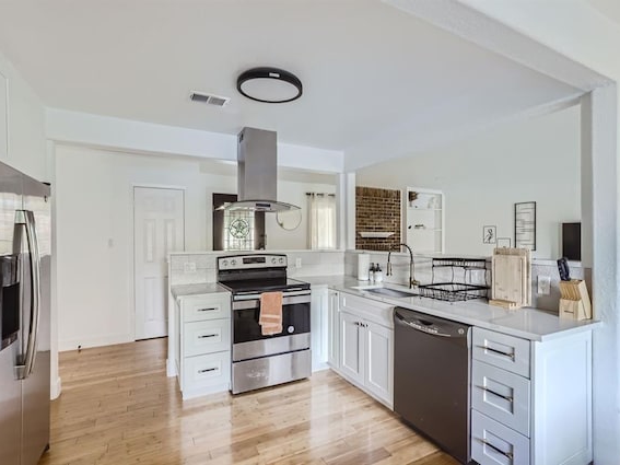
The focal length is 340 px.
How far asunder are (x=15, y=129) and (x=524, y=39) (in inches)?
112

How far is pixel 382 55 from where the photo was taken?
190cm

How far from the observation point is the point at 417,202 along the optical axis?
6110mm

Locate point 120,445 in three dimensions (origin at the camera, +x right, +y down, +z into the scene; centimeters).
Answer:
(-121, 136, 215)

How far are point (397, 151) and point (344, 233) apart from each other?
1229 millimetres

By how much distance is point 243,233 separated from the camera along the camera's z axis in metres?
5.61

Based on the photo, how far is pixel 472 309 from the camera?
6.91ft

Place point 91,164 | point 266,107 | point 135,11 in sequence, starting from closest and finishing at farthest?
point 135,11 → point 266,107 → point 91,164

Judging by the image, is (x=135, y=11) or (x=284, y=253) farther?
(x=284, y=253)

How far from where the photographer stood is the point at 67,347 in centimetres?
395

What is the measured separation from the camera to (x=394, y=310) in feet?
7.87

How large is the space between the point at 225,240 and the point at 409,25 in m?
4.30

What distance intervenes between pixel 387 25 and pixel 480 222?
4676 mm

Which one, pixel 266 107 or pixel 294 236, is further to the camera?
pixel 294 236

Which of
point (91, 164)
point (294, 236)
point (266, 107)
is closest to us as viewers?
point (266, 107)

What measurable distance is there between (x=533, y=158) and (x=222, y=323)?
4761 millimetres

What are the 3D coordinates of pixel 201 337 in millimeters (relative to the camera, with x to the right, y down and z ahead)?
(-901, 875, 2802)

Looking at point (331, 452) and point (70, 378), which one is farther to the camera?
point (70, 378)

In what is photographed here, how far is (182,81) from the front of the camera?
224 cm

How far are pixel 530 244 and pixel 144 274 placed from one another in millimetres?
5548

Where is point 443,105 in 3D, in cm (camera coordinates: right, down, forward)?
(107, -101, 269)

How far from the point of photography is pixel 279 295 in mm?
2946

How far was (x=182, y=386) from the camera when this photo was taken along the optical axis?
9.05 feet
